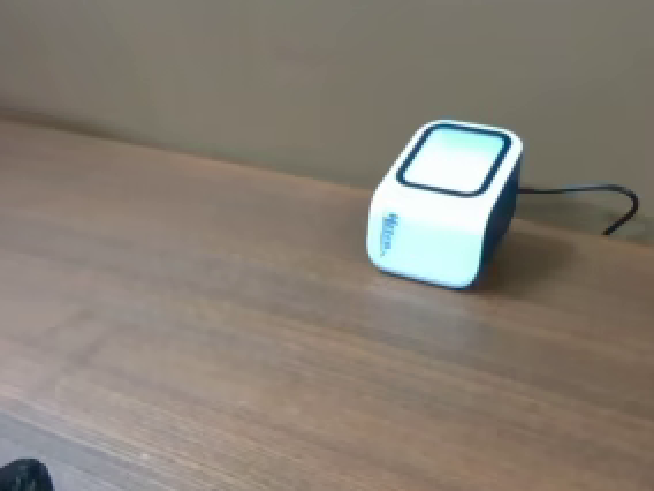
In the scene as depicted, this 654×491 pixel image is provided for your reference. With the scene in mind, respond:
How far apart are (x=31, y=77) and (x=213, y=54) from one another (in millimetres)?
271

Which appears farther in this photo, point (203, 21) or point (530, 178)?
point (203, 21)

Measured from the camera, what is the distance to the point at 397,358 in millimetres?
460

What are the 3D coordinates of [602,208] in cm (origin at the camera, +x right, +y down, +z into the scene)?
(23.6, -3.1, 61.6)

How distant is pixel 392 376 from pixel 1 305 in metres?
0.28

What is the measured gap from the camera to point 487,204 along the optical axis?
520 millimetres

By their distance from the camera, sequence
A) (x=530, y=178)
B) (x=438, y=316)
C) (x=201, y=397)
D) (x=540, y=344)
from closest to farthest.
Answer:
(x=201, y=397) → (x=540, y=344) → (x=438, y=316) → (x=530, y=178)

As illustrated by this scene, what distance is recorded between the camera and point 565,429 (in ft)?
1.29

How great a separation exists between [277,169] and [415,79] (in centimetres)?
18.7

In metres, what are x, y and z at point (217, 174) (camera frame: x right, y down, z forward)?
(-0.105, -0.071, 0.756)

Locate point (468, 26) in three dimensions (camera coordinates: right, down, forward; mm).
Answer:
(120, -184, 615)

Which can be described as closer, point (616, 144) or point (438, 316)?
point (438, 316)

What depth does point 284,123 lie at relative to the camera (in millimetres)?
750

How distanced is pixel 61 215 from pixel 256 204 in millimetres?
166

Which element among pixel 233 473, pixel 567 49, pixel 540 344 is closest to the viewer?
pixel 233 473

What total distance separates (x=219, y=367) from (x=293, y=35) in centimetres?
36.5

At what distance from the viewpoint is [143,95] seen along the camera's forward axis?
831 millimetres

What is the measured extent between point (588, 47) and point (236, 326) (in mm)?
346

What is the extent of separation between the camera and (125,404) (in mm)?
431

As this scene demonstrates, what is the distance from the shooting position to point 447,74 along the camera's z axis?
64.1 cm

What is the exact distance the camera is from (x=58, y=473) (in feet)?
1.25

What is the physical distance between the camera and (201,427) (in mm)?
409

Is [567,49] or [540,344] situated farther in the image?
[567,49]
